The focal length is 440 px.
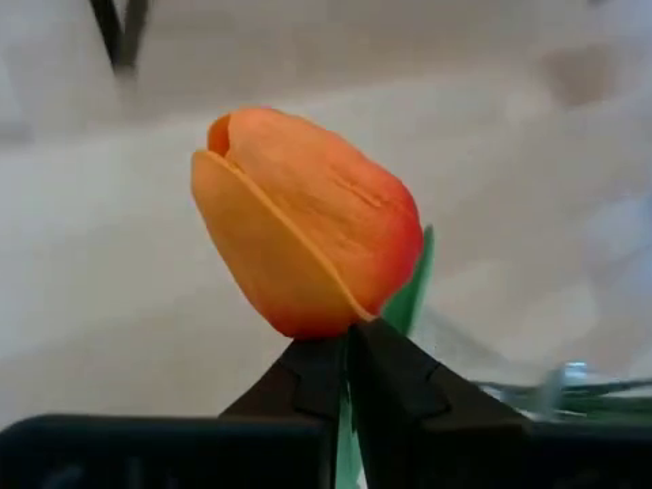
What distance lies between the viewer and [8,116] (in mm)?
202

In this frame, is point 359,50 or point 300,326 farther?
point 359,50

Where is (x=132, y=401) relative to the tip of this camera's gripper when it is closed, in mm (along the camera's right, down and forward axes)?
(-105, 65, 117)

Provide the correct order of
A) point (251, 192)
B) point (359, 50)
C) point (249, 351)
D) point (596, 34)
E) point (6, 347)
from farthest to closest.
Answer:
point (596, 34) → point (359, 50) → point (249, 351) → point (6, 347) → point (251, 192)

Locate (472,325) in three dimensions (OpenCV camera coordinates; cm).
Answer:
(11.4, 6.4, 35.8)

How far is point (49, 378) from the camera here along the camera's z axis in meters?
0.207

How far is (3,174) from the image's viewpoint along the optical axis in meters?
0.200

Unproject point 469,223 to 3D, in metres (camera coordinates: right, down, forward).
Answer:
(0.112, -0.017, 0.359)

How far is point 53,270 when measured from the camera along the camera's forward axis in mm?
210

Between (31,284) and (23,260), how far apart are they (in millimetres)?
13

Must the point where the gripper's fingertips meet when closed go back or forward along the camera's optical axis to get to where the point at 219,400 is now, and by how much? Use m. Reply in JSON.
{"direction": "forward", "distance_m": 0.142}

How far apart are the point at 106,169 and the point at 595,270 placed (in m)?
0.436

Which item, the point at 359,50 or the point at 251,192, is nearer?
the point at 251,192

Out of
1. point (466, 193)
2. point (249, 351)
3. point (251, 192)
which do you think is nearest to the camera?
point (251, 192)

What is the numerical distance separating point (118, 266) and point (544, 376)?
0.361 metres

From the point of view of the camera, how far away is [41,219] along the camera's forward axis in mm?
208

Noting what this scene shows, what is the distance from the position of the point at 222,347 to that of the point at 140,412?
5.6 cm

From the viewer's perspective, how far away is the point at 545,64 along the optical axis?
0.412m

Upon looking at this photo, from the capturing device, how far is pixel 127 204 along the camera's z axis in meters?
0.229

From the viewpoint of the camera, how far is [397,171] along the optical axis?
0.324 m

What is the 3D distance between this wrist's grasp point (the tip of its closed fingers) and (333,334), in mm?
22

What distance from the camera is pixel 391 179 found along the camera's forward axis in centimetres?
10.4

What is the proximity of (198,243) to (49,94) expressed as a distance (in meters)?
0.108

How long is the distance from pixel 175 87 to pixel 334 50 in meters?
0.115

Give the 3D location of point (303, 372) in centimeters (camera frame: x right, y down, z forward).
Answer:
(-0.4, 2.0, 6.9)

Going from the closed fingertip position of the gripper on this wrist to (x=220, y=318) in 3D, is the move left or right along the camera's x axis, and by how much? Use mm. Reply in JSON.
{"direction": "left", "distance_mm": 62}
